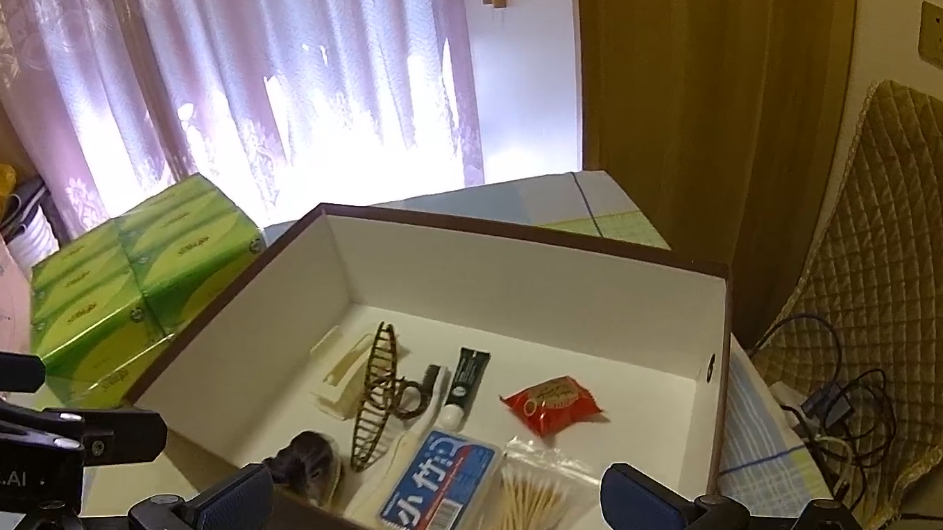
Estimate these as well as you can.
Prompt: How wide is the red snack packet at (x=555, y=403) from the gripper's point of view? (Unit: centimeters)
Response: about 3.7 centimeters

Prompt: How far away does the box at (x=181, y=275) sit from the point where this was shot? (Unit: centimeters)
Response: about 43.8 centimeters

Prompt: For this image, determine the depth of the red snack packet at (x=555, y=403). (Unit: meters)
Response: about 0.360 meters

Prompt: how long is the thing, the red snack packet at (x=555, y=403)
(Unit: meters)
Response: about 0.055 meters

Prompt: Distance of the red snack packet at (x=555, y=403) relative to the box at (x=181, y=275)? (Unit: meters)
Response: about 0.346 meters

